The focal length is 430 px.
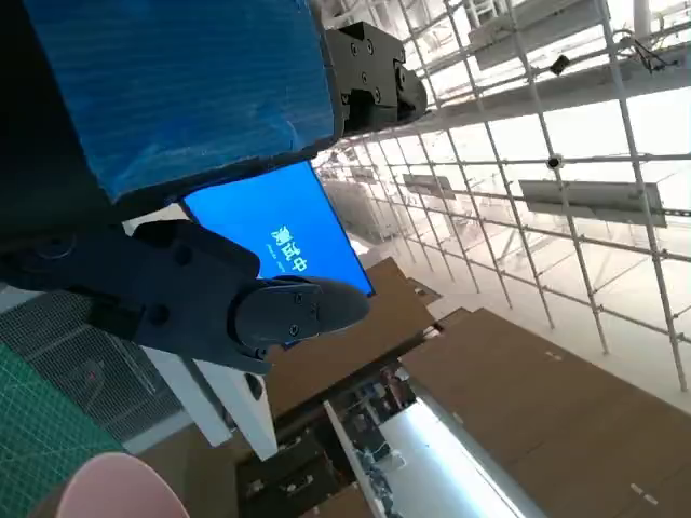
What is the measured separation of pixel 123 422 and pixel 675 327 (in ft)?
12.244

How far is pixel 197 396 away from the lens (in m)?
1.053

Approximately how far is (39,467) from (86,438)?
0.253 ft

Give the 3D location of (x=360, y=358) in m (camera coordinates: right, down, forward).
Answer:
(0.145, 0.881, 3.848)

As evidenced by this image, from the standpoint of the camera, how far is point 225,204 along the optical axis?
110.0 centimetres

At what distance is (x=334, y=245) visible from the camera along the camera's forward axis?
4.156ft

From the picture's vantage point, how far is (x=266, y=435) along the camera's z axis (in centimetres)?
112.2

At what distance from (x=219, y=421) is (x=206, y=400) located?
7.1cm

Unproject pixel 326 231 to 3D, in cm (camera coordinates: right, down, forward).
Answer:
(-5.1, -8.9, 124.6)

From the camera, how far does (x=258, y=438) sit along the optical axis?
1116mm

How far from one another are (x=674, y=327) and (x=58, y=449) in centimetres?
395.5

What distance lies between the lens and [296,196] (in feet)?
3.875

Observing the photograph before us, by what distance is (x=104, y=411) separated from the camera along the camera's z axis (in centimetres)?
128.1

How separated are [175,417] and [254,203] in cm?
74.7

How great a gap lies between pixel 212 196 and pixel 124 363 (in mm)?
604

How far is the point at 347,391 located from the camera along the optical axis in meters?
3.751

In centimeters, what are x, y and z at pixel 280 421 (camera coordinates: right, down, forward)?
(-53.3, 133.4, 352.7)

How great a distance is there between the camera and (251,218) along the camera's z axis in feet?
3.740
